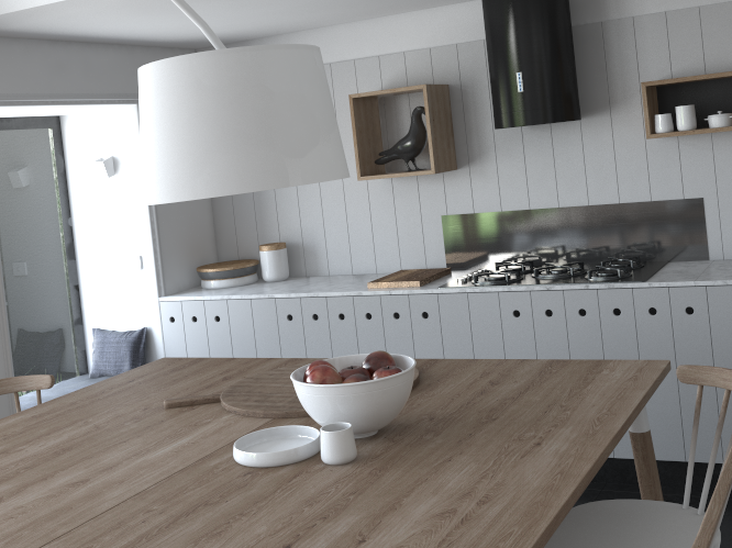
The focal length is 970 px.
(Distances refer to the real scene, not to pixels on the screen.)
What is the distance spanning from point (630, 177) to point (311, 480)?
3.01 meters

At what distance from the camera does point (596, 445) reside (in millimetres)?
2193

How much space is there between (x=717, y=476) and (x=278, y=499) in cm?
270

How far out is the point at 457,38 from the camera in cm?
498

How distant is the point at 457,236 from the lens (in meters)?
5.16

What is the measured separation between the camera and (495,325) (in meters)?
4.53

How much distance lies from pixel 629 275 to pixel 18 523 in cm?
298

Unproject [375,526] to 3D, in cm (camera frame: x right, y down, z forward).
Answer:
(2, 47, 189)

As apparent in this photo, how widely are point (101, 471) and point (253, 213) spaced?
3.42m

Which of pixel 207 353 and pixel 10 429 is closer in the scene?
pixel 10 429

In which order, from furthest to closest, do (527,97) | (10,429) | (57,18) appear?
(527,97)
(57,18)
(10,429)

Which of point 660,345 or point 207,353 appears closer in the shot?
point 660,345

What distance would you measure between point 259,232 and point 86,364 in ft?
4.12

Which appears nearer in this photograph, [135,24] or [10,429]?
[10,429]

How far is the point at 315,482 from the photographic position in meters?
2.16

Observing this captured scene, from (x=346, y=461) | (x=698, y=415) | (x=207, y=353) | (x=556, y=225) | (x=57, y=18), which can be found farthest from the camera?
(x=207, y=353)

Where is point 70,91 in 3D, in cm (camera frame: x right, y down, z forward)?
(-149, -92, 485)

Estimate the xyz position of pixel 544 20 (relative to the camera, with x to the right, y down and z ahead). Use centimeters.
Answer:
(82, -117, 437)

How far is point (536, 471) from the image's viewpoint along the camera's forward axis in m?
2.08

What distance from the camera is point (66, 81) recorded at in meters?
4.83

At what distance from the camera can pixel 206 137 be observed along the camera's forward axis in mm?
1892

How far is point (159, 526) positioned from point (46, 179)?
3895 mm

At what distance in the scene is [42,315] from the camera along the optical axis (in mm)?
5471
